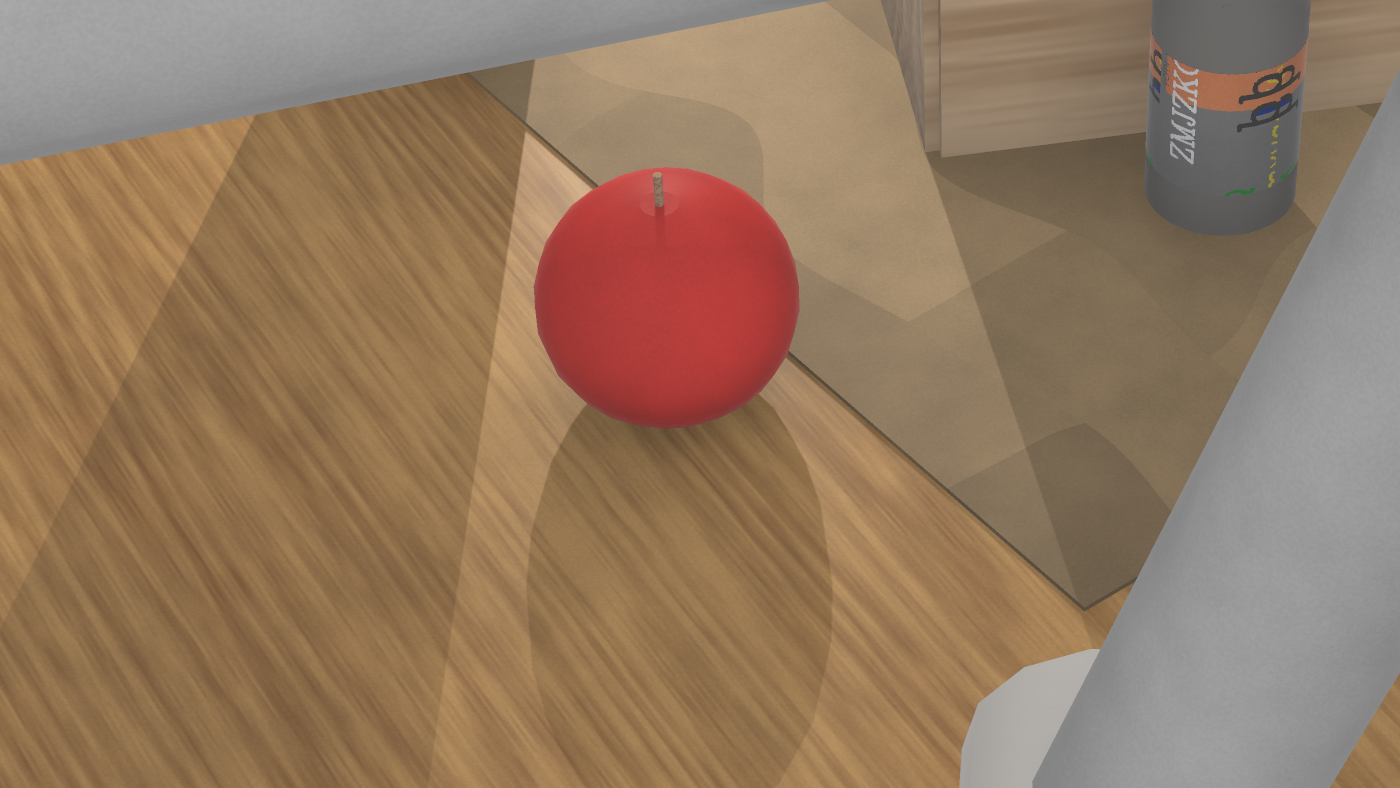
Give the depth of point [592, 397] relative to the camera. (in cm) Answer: about 96.9 centimetres
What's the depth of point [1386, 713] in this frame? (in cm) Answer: about 90.2 centimetres
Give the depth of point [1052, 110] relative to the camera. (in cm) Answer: about 106.6 centimetres
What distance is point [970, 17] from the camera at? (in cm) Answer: about 103.8 centimetres
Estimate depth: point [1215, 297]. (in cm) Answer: about 101.9 centimetres
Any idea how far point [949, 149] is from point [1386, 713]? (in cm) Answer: about 25.0 centimetres
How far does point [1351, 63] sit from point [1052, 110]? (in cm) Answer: about 9.2 centimetres
